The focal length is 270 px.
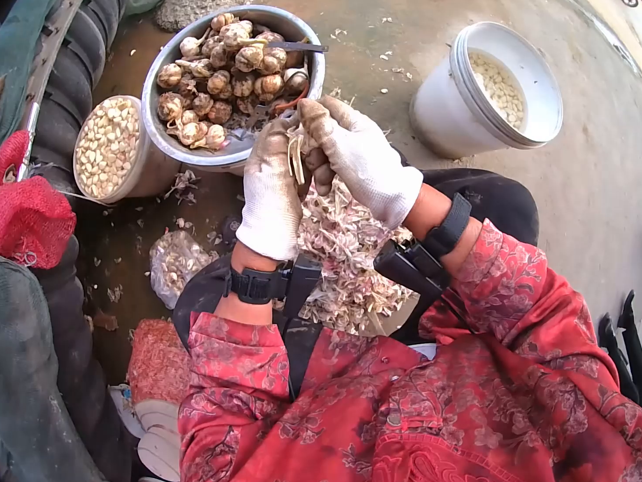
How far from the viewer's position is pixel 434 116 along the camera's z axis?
0.61 m

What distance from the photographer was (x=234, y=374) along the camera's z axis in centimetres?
24.9

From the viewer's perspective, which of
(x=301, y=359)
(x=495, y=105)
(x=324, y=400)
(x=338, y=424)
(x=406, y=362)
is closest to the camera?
(x=338, y=424)

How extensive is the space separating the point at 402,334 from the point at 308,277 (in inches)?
9.90

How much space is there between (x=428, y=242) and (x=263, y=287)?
163 mm

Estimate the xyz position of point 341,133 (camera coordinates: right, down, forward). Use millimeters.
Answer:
(16, -92, 218)

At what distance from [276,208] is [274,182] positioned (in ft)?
0.08

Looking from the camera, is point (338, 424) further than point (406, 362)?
No

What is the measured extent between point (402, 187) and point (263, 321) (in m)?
0.19

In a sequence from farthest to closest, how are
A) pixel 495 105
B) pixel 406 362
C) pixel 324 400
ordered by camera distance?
pixel 495 105, pixel 406 362, pixel 324 400

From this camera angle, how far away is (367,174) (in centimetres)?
21.4

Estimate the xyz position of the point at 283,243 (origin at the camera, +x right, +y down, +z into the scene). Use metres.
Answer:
(-0.035, 0.002, 0.253)

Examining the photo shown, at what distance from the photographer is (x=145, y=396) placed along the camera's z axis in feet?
1.73

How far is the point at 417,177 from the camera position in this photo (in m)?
0.22

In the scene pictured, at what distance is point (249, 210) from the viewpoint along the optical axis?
249 mm

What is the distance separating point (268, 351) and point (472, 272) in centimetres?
22.7

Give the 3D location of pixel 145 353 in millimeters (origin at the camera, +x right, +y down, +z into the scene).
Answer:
(-501, 307, 593)

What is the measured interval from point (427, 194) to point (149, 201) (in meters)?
0.81

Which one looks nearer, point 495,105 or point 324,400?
point 324,400

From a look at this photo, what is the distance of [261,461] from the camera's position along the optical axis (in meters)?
0.17

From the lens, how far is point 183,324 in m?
0.30

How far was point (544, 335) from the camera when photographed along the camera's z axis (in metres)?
0.16

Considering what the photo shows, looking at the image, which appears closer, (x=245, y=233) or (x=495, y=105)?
(x=245, y=233)
